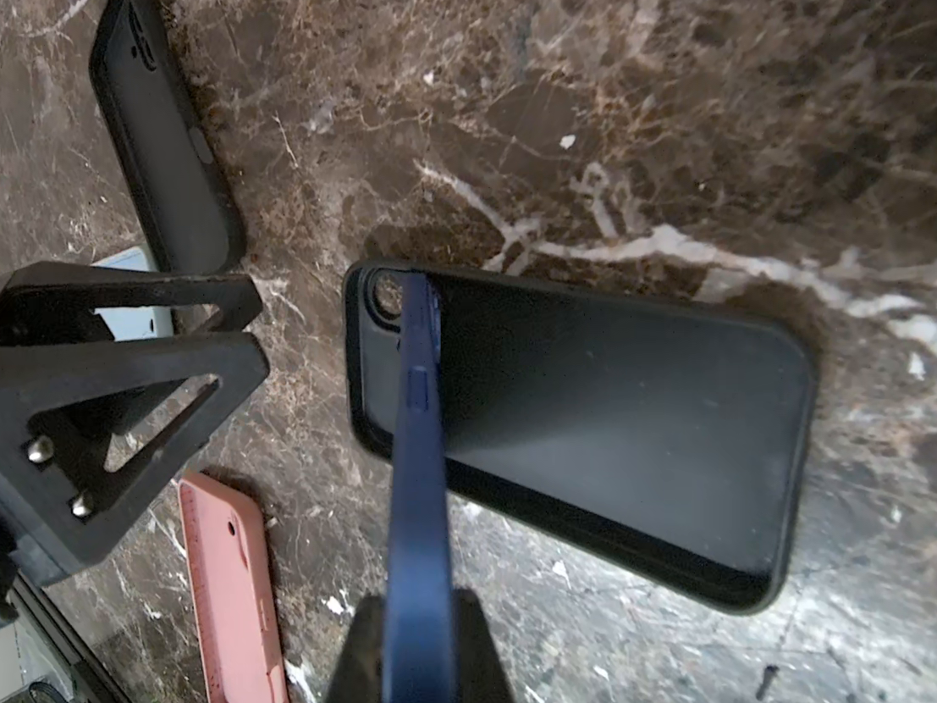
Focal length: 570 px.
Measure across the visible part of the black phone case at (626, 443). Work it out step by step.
Actual span ≈ 15.0 cm
Opposite edges: (349, 399), (801, 472)
Span in pixels = √((801 − 349)² + (472 − 399)²) = 458 px
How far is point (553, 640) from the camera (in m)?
0.192
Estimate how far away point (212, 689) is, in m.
0.348
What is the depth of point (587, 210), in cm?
16.2
